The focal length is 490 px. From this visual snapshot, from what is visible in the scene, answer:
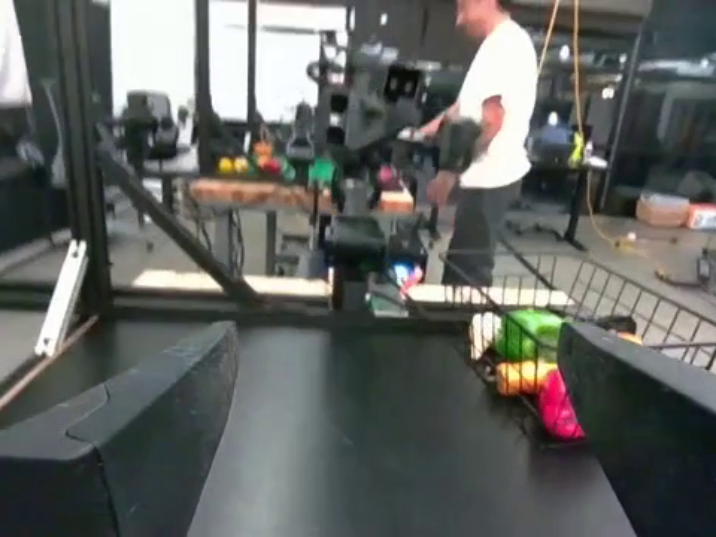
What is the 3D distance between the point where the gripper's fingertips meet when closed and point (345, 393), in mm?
453

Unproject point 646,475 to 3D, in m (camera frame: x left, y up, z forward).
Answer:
(-0.048, -0.034, 0.079)

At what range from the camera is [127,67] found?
3.20 metres

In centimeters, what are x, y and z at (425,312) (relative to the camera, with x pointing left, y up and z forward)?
(-10.3, -6.6, 73.4)

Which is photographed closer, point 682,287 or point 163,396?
point 163,396

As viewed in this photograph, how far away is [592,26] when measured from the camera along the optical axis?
424.6cm

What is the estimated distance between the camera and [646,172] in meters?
4.68

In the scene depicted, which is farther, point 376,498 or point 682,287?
point 682,287

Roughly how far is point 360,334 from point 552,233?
13.055 feet

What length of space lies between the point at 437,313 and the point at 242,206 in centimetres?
108.4

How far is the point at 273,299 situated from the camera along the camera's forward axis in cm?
72.4

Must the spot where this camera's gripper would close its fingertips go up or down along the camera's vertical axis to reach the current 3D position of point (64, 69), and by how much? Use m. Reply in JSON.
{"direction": "up", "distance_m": 0.257}

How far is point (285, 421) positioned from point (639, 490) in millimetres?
439

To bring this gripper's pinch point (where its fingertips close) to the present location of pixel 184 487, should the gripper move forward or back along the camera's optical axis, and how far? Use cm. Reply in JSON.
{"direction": "back", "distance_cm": 2.7}

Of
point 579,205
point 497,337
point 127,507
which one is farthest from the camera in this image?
point 579,205

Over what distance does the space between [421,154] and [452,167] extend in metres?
0.04

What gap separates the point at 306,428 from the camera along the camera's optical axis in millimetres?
480

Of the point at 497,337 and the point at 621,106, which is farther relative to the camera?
the point at 621,106

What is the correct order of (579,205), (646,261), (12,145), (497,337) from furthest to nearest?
(579,205)
(646,261)
(12,145)
(497,337)

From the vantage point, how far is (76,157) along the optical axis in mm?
609

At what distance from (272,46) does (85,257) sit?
3.39 m

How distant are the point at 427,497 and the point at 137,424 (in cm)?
38.8

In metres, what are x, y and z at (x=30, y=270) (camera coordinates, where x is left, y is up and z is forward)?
(1.992, -0.013, 2.962)

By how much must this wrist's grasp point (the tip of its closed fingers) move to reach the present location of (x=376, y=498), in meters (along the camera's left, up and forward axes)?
(-0.003, -0.172, 0.291)

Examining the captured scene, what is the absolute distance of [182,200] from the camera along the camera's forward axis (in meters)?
1.69

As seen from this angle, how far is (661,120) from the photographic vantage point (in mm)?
4518

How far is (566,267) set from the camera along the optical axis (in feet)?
11.24
